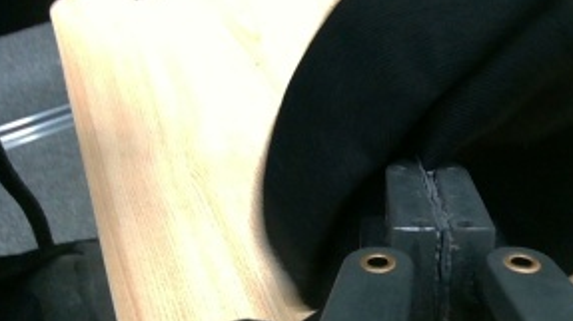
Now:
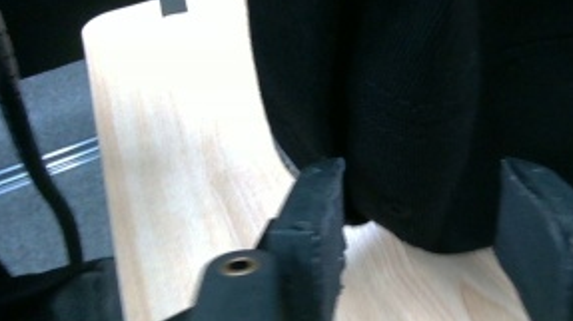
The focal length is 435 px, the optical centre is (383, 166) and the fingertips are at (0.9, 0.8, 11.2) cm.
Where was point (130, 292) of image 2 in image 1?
[118, 279]
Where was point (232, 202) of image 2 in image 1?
[213, 193]
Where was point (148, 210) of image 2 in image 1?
[130, 201]
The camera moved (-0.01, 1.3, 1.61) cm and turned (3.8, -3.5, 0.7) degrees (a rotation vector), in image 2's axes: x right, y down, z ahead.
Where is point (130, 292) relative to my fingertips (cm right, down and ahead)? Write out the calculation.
Same point in image 1: (118, 279)
Lens distortion: small
With the camera's turn undone = (118, 279) rotated by (-3.8, 3.5, -0.7) degrees = (150, 309)
Shift in x = 150 - 130 = 20 px
Pixels from centre = 150 - 383 = -233 px
Depth = (focal length * move right - pixels from centre * move ahead) / shift = (435 * (-0.01) - (-233) * 1.61) / 20 = (-4.35 - (-375.13)) / 20 = 370.78 / 20 = 18.5 cm
Right of the camera = (x - centre x) * depth / focal length = (130 - 383) * 18.5 / 435 = -10.8 cm
Down from the camera = (y - centre y) * depth / focal length = (292 - 166) * 18.5 / 435 = 5.4 cm
Offset = (right, down, depth) - fingertips = (-10.8, 5.4, 18.5) - (0.9, 0.8, 11.2) = (-11.7, 4.6, 7.3) cm
Would the fingertips close on that exact spot? no
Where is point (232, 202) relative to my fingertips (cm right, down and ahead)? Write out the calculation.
Same point in image 1: (213, 193)
Lens distortion: small
With the camera's turn undone = (213, 193) rotated by (-3.8, 3.5, -0.7) degrees = (242, 223)
Shift in y = 223 - 202 = 21 px
Pixels from centre = 223 - 166 = 57 px
Depth = (focal length * move down - pixels from centre * move ahead) / shift = (435 * 1.3 - 57 * 1.61) / 21 = (565.5 - 91.77) / 21 = 473.73 / 21 = 22.6 cm
Right of the camera = (x - centre x) * depth / focal length = (232 - 383) * 22.6 / 435 = -7.8 cm
Down from the camera = (y - centre y) * depth / focal length = (202 - 166) * 22.6 / 435 = 1.9 cm
Offset = (right, down, depth) - fingertips = (-7.8, 1.9, 22.6) - (0.9, 0.8, 11.2) = (-8.7, 1.1, 11.4) cm
Would the fingertips close on that exact spot? no
